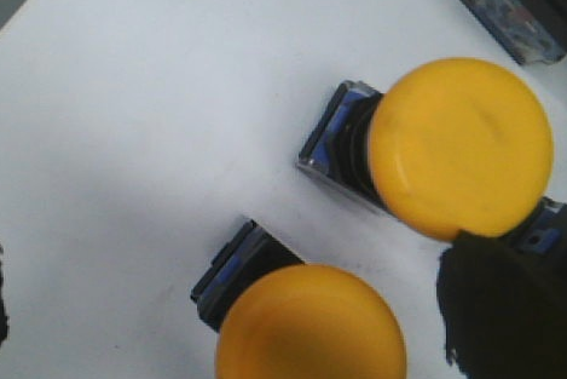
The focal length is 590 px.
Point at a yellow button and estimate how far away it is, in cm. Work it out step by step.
Position in the image: (311, 357)
Edge pixels: (217, 363), (405, 363)
Apparent size = 405 - 217 = 188 px
Actual size ≈ 3.7 cm
Distance = focal length · actual size / apparent size = 590 · 3.7 / 188 = 11.6 cm
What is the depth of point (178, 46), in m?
0.192
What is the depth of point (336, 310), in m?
0.117
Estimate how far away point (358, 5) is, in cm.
19.6
